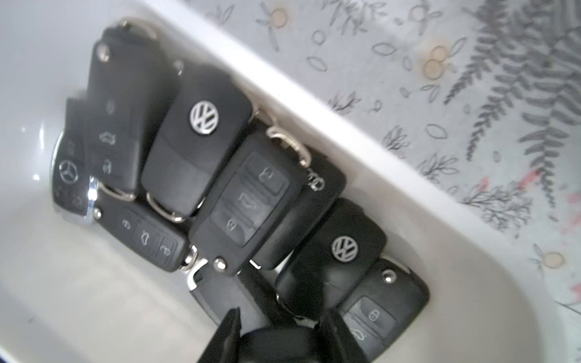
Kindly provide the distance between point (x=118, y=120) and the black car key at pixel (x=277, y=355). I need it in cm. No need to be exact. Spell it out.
eleven centimetres
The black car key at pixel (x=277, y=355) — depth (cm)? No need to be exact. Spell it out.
eight centimetres
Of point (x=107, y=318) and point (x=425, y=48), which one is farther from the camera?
point (x=107, y=318)
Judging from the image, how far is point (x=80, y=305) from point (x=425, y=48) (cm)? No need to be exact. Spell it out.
twenty-three centimetres
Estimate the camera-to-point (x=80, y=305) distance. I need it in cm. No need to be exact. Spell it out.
fourteen centimetres
